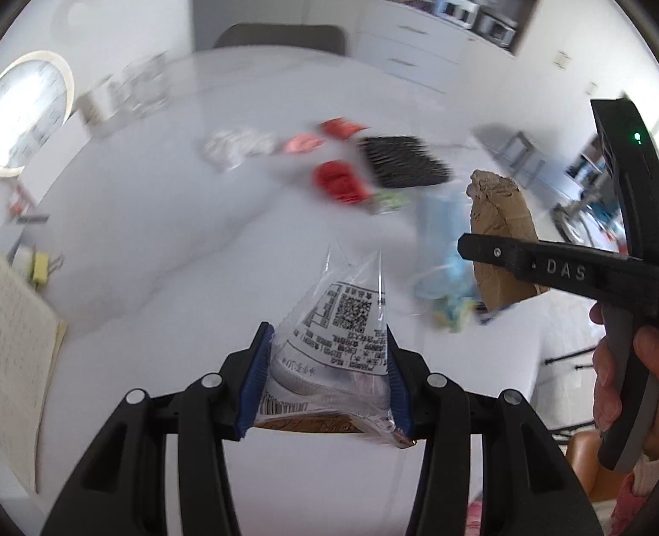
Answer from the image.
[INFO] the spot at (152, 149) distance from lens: 13.0 inches
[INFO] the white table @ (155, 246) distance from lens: 10.2 inches
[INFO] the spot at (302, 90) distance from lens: 18.4 inches
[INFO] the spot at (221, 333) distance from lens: 9.1 inches
